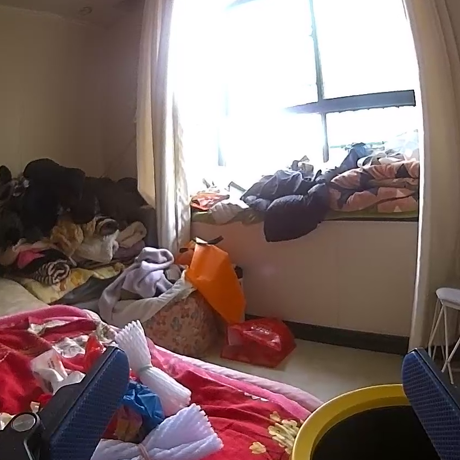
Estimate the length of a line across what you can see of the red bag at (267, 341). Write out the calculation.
True size ≈ 35.9 cm
Opposite edges: (226, 335), (295, 346)
Apparent size = √((295 - 226)² + (346 - 335)²) = 70 px
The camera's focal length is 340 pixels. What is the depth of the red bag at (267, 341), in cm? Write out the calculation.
Depth = focal length × true size / apparent size = 340 × 35.9 / 70 = 174.4 cm
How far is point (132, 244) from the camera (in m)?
1.944
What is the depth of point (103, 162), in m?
2.605
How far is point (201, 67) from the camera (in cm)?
222.8
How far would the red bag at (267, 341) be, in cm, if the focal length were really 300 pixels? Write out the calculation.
Depth = focal length × true size / apparent size = 300 × 35.9 / 70 = 153.9 cm
